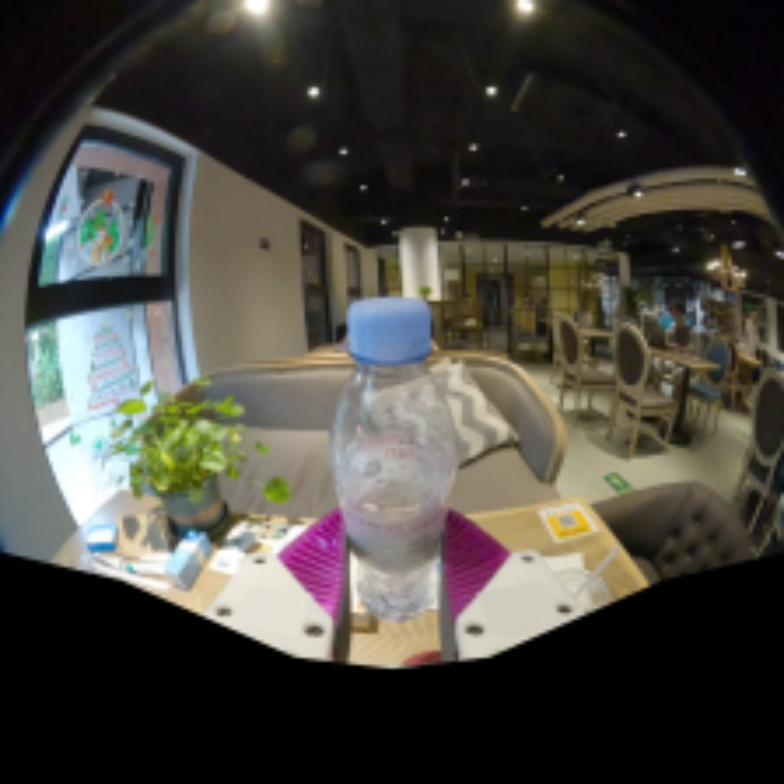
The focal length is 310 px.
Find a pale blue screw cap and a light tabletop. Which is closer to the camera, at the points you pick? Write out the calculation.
Pale blue screw cap: at (390, 330), depth ≈ 8.0 cm
Light tabletop: at (621, 572), depth ≈ 30.2 cm
Depths: 8.0 < 30.2
Closer: pale blue screw cap
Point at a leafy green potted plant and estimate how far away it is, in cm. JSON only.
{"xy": [169, 449], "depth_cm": 38.5}
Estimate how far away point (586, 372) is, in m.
2.454
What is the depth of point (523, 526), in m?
0.472
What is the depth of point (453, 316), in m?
5.462
